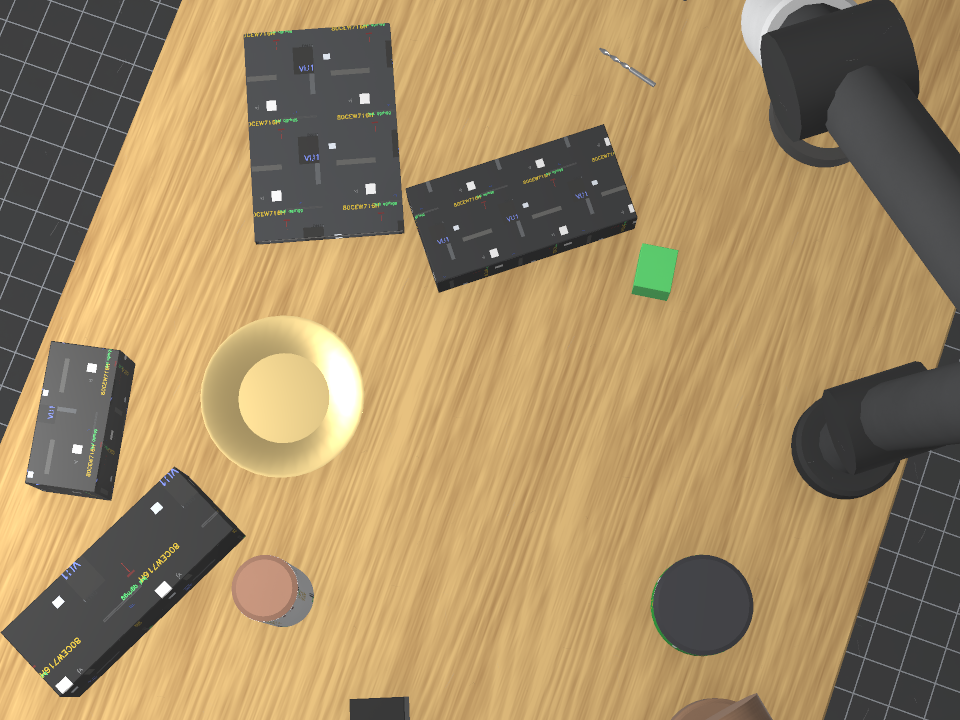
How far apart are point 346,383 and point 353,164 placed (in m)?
0.199

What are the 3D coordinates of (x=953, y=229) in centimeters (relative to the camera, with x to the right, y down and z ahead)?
(26.7, -7.4, 103.3)

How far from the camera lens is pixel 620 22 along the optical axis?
5.503 feet

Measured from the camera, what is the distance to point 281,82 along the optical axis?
165.8 cm

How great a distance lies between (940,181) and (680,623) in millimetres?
602

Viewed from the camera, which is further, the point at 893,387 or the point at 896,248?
the point at 896,248

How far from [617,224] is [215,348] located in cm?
37.3

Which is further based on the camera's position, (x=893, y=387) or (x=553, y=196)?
(x=553, y=196)

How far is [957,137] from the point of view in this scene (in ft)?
5.426

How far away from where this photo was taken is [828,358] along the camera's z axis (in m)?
1.619

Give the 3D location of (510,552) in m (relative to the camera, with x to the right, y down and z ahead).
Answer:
(0.027, 0.167, 1.592)

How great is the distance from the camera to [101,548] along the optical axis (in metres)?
1.525

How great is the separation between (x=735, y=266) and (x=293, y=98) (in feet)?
1.397

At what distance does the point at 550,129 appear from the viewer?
1.660m

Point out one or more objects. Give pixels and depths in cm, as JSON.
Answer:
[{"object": "box", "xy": [80, 421], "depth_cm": 155.0}, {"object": "plate", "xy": [282, 396], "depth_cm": 161.5}]

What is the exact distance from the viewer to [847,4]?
3.874 feet

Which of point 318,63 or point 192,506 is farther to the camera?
point 318,63

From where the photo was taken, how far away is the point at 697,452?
1.606 metres
